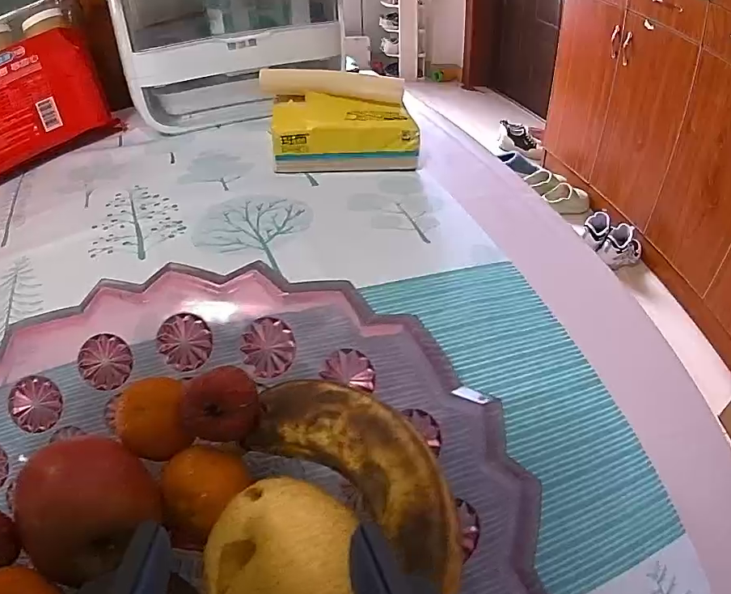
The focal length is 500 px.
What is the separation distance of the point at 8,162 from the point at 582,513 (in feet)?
2.090

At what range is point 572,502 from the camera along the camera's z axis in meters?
0.227

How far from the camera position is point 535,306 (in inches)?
13.22

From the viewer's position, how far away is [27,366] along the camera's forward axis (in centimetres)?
19.9

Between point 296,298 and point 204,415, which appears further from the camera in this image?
point 296,298

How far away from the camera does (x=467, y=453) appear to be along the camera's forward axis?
7.06 inches

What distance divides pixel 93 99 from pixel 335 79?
31.0cm

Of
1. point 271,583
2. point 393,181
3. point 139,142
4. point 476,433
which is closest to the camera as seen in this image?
point 271,583

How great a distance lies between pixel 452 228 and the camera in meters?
0.396

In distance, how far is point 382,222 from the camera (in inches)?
15.55

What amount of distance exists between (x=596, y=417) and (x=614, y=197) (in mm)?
1831

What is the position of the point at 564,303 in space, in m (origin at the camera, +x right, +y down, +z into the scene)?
(0.146, -0.002, 0.341)

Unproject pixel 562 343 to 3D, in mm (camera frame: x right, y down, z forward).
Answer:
(132, 25, 311)

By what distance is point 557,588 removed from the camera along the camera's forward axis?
0.632 ft

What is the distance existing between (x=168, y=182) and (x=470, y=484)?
394mm

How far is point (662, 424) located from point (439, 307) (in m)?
0.168

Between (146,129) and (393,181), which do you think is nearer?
(393,181)

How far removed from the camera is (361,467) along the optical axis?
17.1 centimetres

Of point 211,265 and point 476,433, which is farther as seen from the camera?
point 211,265

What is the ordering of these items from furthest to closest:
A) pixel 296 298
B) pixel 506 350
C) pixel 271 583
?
pixel 506 350
pixel 296 298
pixel 271 583

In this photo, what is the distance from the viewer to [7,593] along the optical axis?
0.120 meters

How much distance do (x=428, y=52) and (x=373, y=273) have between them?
3.264m

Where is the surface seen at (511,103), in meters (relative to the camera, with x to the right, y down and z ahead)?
(0.964, -1.248, 2.905)
